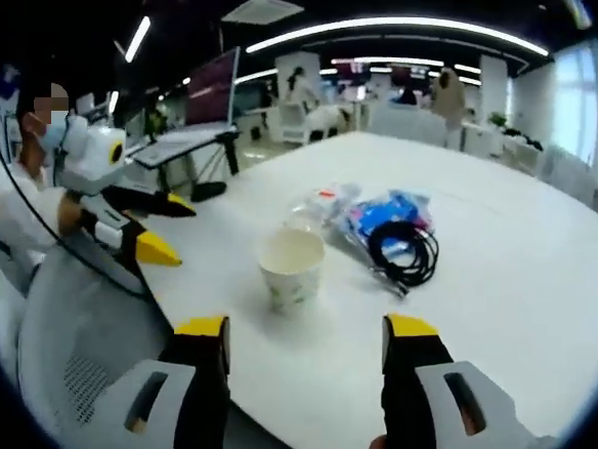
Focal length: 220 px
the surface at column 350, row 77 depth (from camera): 304 centimetres
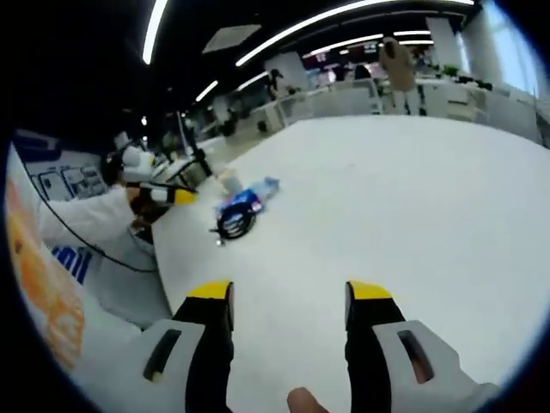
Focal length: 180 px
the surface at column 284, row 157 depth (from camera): 74 centimetres
